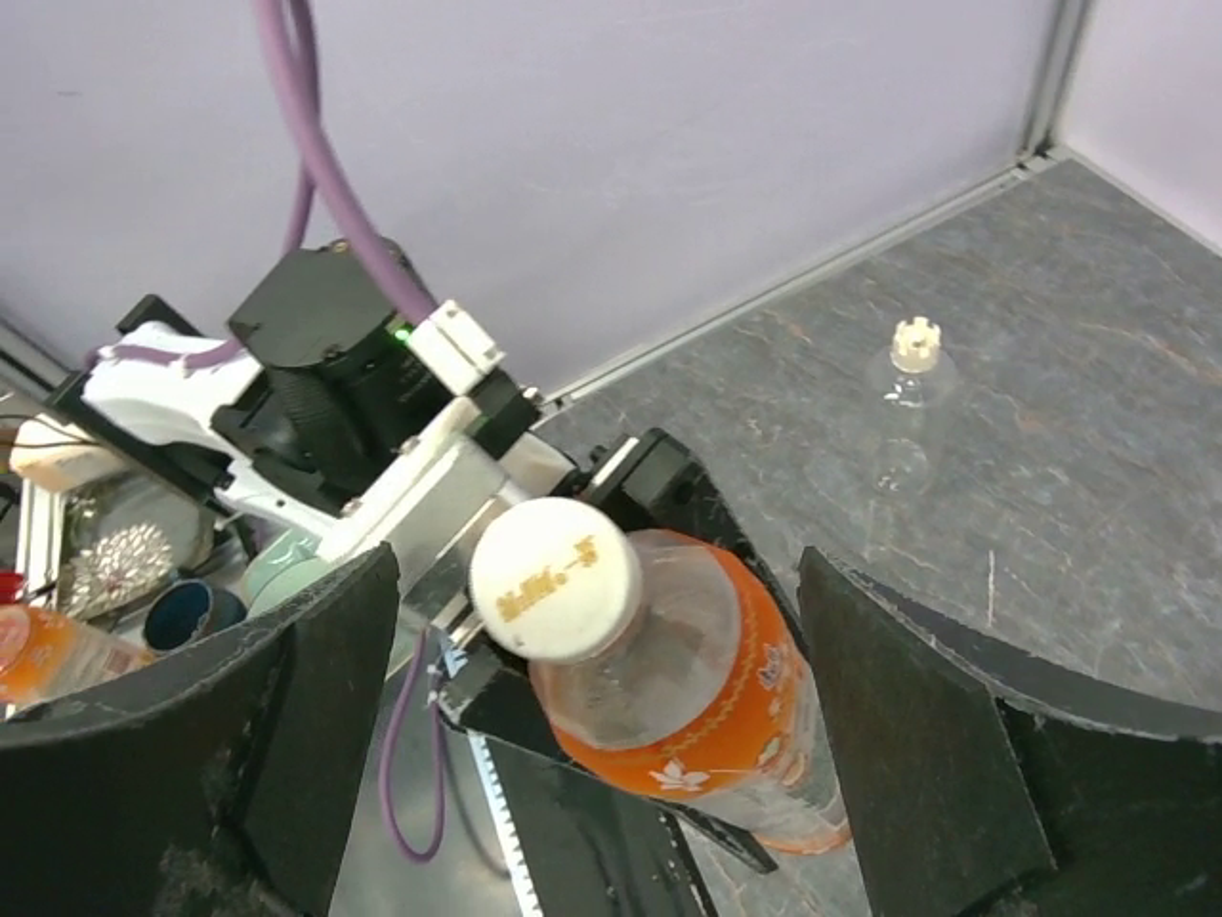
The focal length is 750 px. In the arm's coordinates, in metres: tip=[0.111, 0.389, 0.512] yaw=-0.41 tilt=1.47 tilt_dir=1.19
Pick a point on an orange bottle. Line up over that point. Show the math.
Orange bottle: pixel (673, 682)
Spot straight below the gripper: (598, 564)
Offset right in the image: about 0.010 m
Offset up in the image: about -0.018 m
Image right, in the arm's axes = (cos(yaw), sin(yaw)) = (cos(-0.41), sin(-0.41)) = (0.917, -0.399)
Image up, in the arm's axes = (-sin(yaw), cos(yaw)) = (0.399, 0.917)
Move = offset right * image right + offset up * image up = 0.010 * (0.917, -0.399) + (-0.018) * (0.399, 0.917) = (0.002, -0.020) m
New position = tip + move = (0.111, 0.389) + (0.002, -0.020) = (0.113, 0.369) m
Distance to move = sqrt(0.002^2 + (-0.020)^2) = 0.02010 m
Lined up before the move (within 0.02 m)? 0.02010 >= 0.02, so no
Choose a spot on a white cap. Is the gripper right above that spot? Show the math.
White cap: pixel (554, 564)
Spot straight below the gripper: (598, 564)
Offset right in the image: about -0.004 m
Offset up in the image: about -0.007 m
Image right, in the arm's axes = (cos(yaw), sin(yaw)) = (cos(-0.41), sin(-0.41)) = (0.917, -0.399)
Image up, in the arm's axes = (-sin(yaw), cos(yaw)) = (0.399, 0.917)
Move = offset right * image right + offset up * image up = -0.004 * (0.917, -0.399) + (-0.007) * (0.399, 0.917) = (-0.006, -0.005) m
New position = tip + move = (0.111, 0.389) + (-0.006, -0.005) = (0.105, 0.384) m
Distance to move = sqrt((-0.006)^2 + (-0.005)^2) = 0.008 m
Lined up (within 0.02 m)? 0.008 < 0.02, so yes
